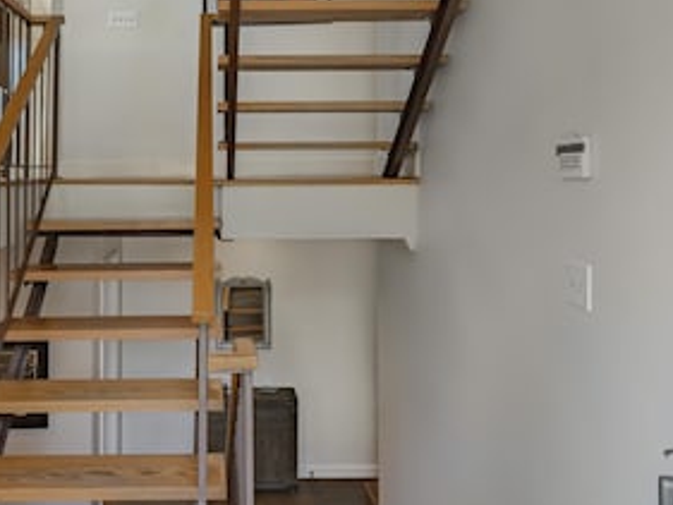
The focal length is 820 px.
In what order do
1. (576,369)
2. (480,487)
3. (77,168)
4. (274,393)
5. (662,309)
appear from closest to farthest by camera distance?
(662,309) → (576,369) → (480,487) → (77,168) → (274,393)

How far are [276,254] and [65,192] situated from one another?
2.49 meters

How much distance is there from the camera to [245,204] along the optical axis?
3601mm

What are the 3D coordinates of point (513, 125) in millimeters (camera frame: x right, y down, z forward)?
(535, -400, 2685)

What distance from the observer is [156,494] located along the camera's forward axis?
2.43m

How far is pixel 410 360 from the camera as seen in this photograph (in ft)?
14.0

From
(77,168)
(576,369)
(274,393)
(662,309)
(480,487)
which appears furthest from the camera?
(274,393)

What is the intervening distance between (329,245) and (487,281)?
3.47 metres

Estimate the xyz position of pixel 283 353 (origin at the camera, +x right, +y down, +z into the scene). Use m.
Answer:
(-0.42, 0.76, 6.37)

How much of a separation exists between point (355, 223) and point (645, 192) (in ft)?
6.12

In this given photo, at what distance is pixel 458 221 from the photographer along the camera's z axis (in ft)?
10.6

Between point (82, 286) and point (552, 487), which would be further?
point (82, 286)

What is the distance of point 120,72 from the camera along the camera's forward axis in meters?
4.90

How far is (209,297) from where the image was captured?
223 centimetres

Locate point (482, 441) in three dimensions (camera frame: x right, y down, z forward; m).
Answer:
(0.49, 0.65, 3.09)

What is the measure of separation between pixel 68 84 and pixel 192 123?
2.69ft

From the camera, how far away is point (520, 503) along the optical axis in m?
2.73

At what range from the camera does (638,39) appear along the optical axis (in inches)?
76.3

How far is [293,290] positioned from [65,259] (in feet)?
6.42

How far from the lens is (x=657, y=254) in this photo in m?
1.91

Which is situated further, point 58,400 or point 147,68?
point 147,68

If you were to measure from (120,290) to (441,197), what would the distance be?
258 centimetres

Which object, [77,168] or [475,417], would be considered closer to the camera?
[475,417]
